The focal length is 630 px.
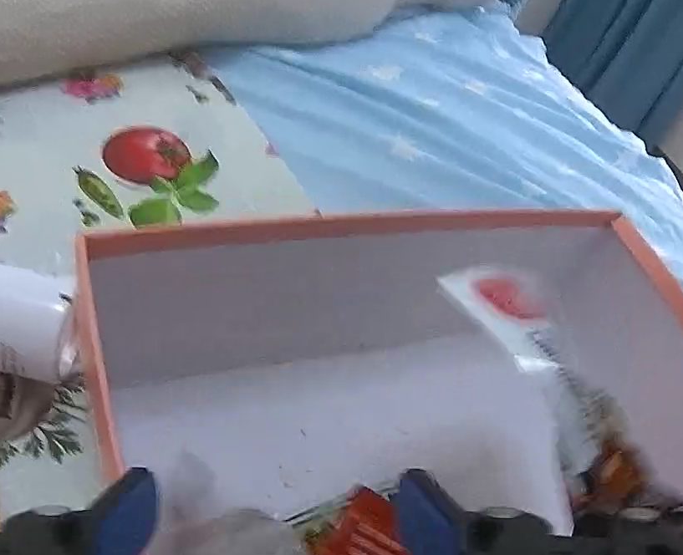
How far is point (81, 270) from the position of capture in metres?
0.23

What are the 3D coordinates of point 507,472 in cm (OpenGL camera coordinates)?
(10.5, -11.8, -36.5)

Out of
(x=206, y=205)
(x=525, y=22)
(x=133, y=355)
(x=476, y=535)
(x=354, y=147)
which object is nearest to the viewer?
(x=476, y=535)

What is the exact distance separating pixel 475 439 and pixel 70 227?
0.29 metres

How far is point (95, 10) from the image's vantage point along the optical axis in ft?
1.53

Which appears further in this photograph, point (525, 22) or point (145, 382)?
point (525, 22)

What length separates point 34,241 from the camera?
1.193 feet

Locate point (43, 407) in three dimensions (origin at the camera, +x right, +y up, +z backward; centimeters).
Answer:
(-15.8, -6.7, -30.0)

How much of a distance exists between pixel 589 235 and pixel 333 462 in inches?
8.67

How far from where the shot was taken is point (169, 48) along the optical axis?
1.784 ft

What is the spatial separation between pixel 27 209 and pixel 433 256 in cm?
26.3

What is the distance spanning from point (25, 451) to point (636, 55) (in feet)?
7.48

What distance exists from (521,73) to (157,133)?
53.6 cm

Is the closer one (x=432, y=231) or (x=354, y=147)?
(x=432, y=231)

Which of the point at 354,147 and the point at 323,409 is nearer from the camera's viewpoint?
the point at 323,409

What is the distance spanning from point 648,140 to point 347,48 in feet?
6.19

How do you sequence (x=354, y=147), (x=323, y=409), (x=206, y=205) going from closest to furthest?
(x=323, y=409) → (x=206, y=205) → (x=354, y=147)

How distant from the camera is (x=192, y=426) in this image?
32.0 cm

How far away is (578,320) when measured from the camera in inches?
16.75

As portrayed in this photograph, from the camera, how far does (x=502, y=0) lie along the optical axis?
1568 millimetres

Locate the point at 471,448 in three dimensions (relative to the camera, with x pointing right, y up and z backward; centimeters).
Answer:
(8.1, -10.3, -36.8)

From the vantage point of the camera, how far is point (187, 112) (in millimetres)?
497

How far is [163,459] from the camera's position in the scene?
30.2 cm
